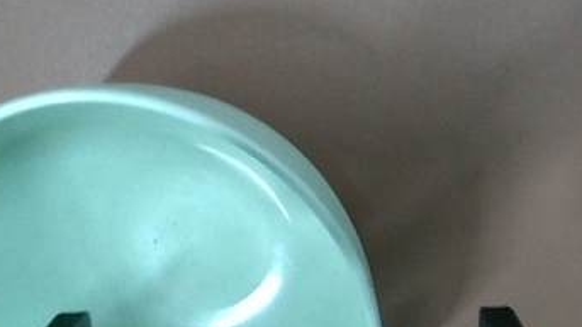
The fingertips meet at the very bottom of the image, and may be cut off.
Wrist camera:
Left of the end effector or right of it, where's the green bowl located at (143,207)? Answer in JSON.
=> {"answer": "left"}
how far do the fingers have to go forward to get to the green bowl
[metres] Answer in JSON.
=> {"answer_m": 0.050}
